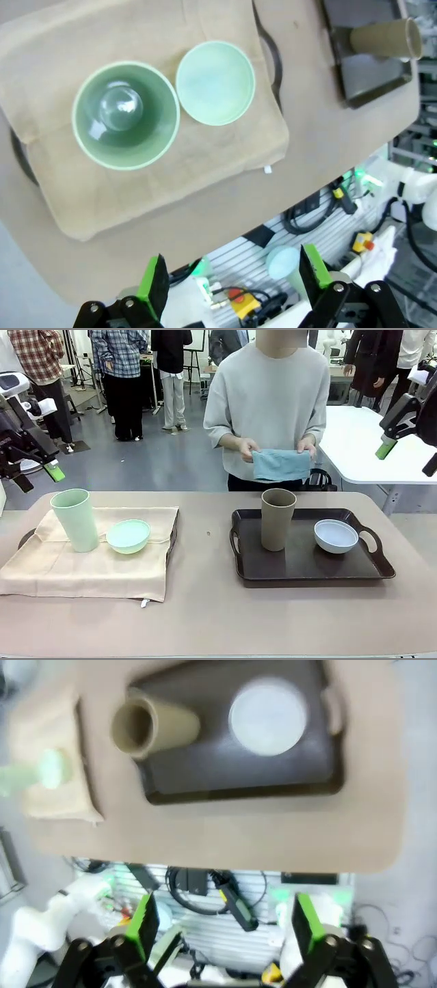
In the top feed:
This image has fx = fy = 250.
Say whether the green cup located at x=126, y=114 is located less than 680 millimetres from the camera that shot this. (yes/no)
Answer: yes
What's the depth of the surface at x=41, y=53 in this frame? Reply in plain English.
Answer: About 250 millimetres from the camera.
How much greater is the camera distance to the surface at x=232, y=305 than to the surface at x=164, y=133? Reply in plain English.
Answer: Around 451 millimetres deeper.
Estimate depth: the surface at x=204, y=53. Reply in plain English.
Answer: Looks like 307 millimetres.
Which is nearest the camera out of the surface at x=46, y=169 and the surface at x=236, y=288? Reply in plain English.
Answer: the surface at x=46, y=169
